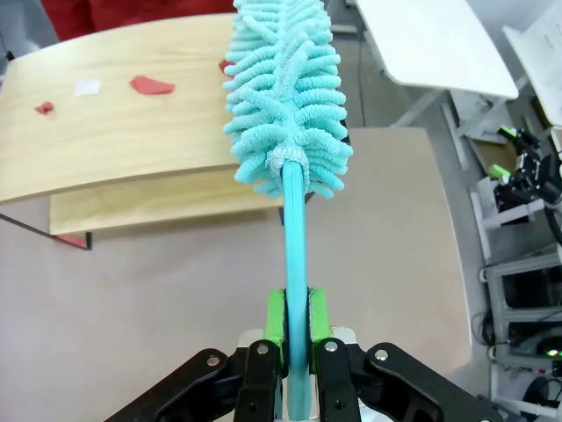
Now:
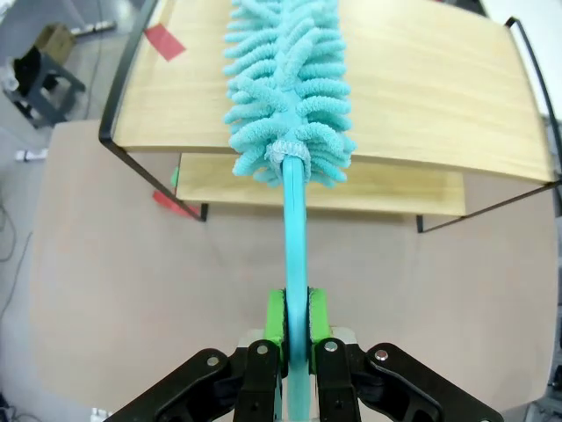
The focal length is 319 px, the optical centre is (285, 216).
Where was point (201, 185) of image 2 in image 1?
[68, 219]
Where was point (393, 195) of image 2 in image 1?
[225, 197]
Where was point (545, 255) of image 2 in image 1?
[438, 221]
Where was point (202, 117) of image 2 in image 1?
[24, 174]
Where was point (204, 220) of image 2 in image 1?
[89, 248]
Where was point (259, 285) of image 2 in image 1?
[146, 297]
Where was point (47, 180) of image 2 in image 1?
out of view
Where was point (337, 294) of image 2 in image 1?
[215, 295]
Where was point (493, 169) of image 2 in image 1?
hidden
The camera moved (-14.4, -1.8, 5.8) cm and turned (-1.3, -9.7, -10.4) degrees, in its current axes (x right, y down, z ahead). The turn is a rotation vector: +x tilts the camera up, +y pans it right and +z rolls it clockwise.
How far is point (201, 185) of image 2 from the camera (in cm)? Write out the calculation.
In image 1: (68, 219)
Lens distortion: too large to triangulate
Depth by eye ≈ 40.0 cm
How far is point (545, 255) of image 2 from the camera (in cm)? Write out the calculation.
In image 1: (438, 221)
Lens distortion: too large to triangulate
Depth by eye ≈ 56.1 cm
